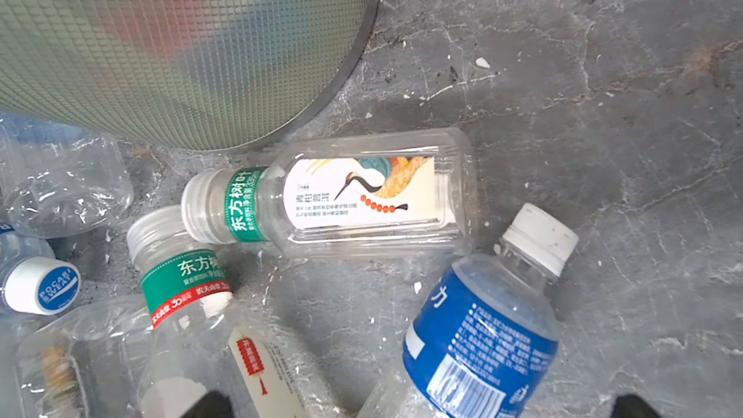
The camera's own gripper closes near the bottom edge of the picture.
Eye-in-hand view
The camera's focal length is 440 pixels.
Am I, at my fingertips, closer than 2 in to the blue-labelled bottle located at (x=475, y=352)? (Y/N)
N
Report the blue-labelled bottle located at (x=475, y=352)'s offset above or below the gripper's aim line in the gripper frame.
2.5 in down
